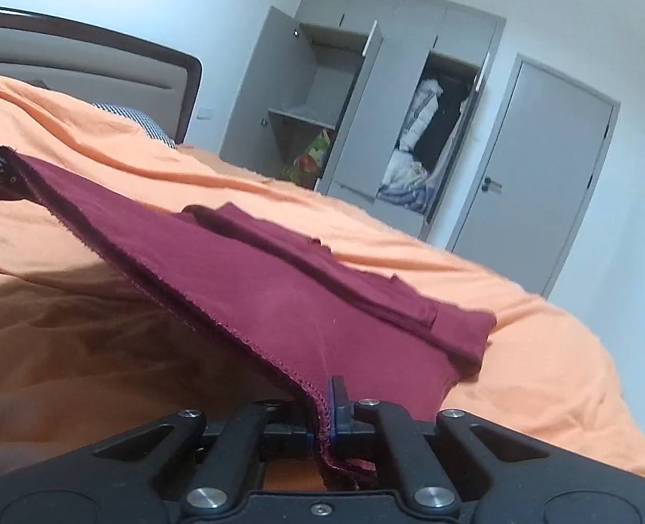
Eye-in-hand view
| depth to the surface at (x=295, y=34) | 10.4 feet |
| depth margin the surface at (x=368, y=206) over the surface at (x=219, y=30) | 2.0 feet |
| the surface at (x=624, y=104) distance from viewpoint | 7.1 feet |
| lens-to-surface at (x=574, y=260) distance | 8.2 feet |
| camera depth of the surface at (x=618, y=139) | 7.3 feet |
